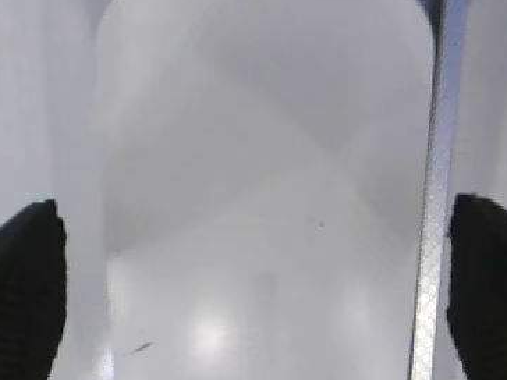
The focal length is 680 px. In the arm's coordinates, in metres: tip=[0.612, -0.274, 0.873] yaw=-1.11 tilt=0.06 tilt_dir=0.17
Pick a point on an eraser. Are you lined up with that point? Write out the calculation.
Eraser: pixel (259, 112)
Spot straight below the gripper: (253, 211)
Offset right in the image ≈ 0.001 m
Offset up in the image ≈ 0.021 m
Image right, in the arm's axes = (cos(yaw), sin(yaw)) = (cos(-1.11), sin(-1.11)) = (0.445, -0.896)
Image up, in the arm's axes = (-sin(yaw), cos(yaw)) = (0.896, 0.445)
Move = offset right * image right + offset up * image up = 0.001 * (0.445, -0.896) + 0.021 * (0.896, 0.445) = (0.019, 0.008) m
New position = tip + move = (0.612, -0.274) + (0.019, 0.008) = (0.631, -0.266) m
Length of the move = sqrt(0.019^2 + 0.008^2) = 0.021 m
Lined up (within 0.02 m)? 0.021 >= 0.02, so no
